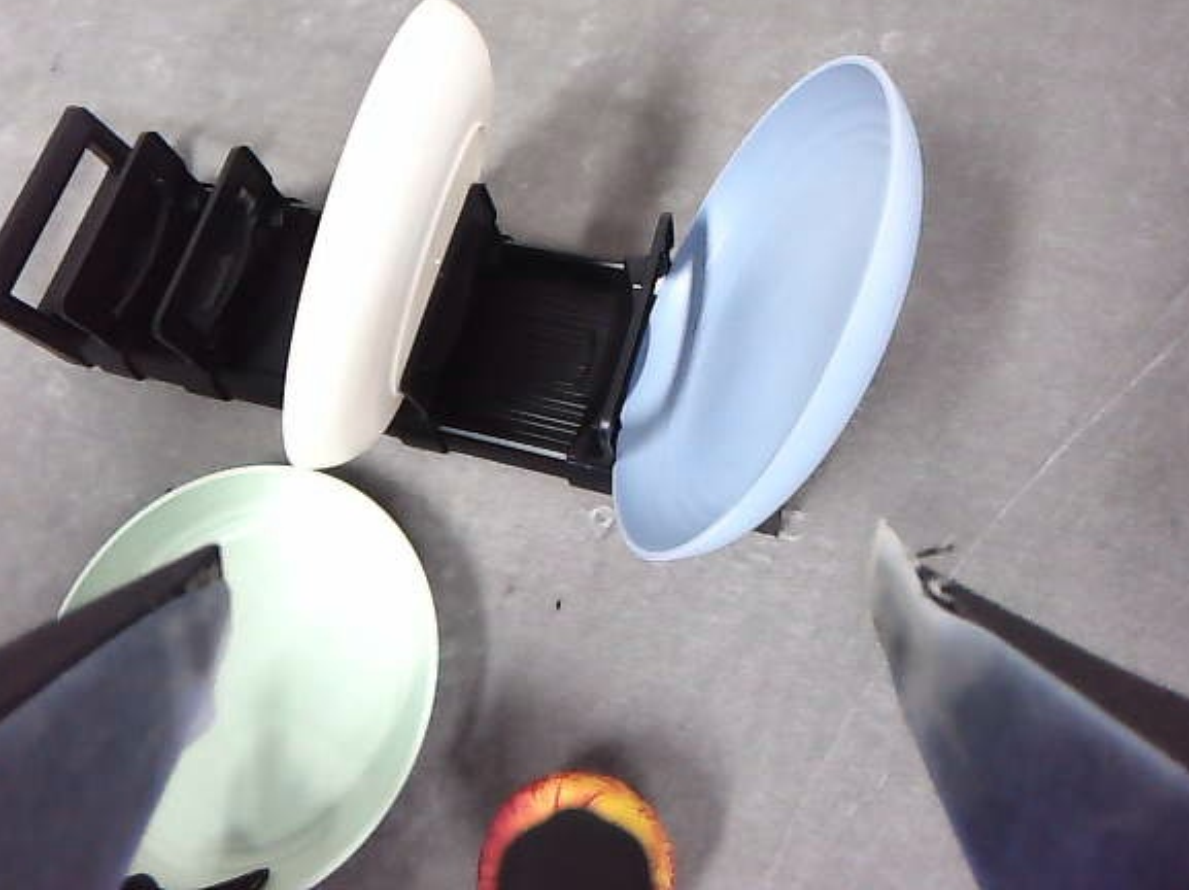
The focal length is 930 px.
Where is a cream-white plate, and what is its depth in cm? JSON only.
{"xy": [390, 233], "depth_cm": 29.9}
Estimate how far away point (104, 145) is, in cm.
48.5
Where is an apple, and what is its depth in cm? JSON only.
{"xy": [575, 816], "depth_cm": 33.6}
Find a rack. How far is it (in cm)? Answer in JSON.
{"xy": [134, 242], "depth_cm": 46.3}
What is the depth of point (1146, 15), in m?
0.467
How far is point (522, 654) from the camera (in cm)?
41.8
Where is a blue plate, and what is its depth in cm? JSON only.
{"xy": [782, 314], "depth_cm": 36.0}
